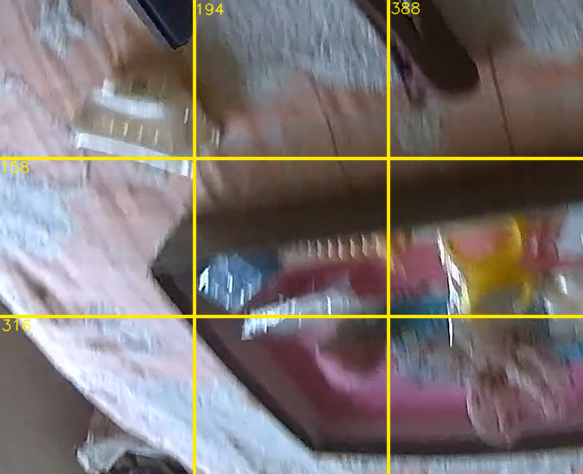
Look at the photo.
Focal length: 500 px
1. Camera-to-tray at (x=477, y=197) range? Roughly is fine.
roughly 7in
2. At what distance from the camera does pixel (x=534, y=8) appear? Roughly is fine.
roughly 6in
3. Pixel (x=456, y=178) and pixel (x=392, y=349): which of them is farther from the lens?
pixel (x=392, y=349)
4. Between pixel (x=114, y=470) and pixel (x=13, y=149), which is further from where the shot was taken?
pixel (x=114, y=470)
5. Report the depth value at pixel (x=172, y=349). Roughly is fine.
roughly 16in
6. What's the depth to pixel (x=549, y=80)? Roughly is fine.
roughly 6in
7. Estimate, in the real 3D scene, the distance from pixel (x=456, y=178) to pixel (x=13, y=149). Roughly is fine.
roughly 12in
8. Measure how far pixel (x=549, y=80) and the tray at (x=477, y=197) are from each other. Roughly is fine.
roughly 2in
